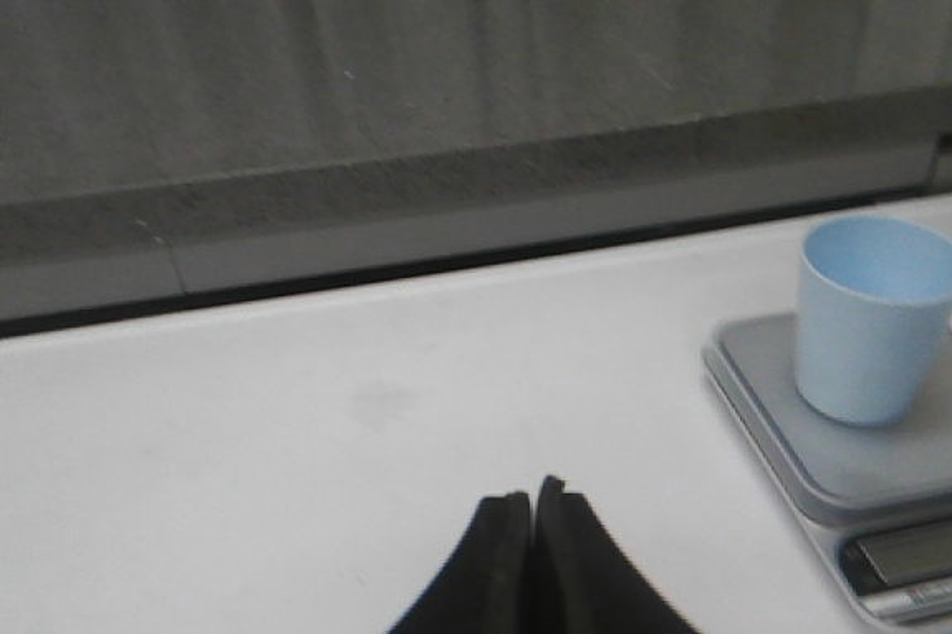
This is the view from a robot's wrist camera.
**Question:** Any cup in view? Yes or no?
**Answer:** yes

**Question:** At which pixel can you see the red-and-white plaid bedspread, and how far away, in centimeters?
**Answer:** no red-and-white plaid bedspread in this image

